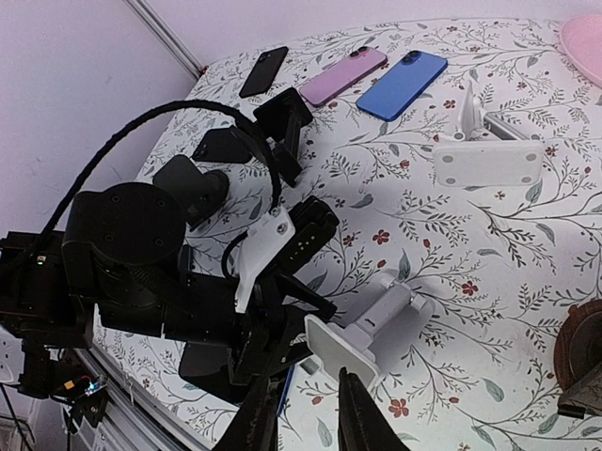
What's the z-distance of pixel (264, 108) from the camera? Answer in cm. 41.2 cm.
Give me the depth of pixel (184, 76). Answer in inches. 30.8 in.
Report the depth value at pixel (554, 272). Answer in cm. 22.3 cm.
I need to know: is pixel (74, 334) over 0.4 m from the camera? No.
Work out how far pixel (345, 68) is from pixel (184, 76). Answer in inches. 20.7 in.
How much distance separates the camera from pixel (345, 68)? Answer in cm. 47.3 cm.
